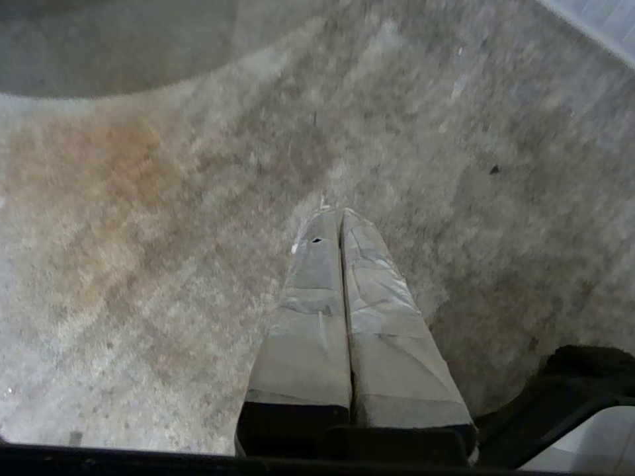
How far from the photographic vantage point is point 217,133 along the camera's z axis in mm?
575

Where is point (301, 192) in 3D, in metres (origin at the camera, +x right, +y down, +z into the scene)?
(-0.023, -0.061, 0.575)

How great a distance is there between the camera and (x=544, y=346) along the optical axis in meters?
0.58

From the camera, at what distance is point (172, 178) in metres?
0.57

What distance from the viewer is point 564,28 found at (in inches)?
23.13

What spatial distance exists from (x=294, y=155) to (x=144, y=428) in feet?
1.38

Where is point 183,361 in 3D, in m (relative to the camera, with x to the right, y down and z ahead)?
(-0.182, 0.167, 0.566)

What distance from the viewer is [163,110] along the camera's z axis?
0.57m

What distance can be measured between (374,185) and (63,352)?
0.48 m

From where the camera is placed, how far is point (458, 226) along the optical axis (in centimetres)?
57.8

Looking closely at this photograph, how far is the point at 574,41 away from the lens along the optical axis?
23.12 inches

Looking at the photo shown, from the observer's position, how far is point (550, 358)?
0.57 meters

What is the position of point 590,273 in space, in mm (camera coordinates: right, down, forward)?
(358, 47, 579)

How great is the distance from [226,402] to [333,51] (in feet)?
1.62

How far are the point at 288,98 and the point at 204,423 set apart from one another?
0.45 metres

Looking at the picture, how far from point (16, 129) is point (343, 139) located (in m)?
0.45

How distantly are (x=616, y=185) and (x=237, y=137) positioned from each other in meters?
0.51

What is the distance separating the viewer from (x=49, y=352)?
0.56m
